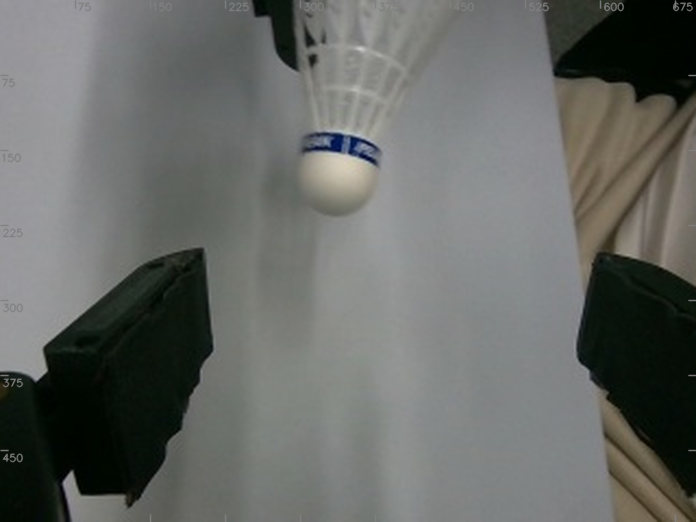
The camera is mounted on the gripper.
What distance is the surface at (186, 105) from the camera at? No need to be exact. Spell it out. ten inches
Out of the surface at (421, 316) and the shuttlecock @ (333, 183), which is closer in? the shuttlecock @ (333, 183)
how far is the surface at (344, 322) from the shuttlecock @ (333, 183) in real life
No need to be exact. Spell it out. four inches
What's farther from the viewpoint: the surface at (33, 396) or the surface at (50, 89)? the surface at (50, 89)
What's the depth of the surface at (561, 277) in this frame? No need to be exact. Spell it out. nine inches
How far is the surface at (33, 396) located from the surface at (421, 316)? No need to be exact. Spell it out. seven inches
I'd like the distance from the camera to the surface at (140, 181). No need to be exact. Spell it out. ten inches
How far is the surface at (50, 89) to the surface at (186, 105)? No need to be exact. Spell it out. three inches
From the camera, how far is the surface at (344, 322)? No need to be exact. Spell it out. nine inches
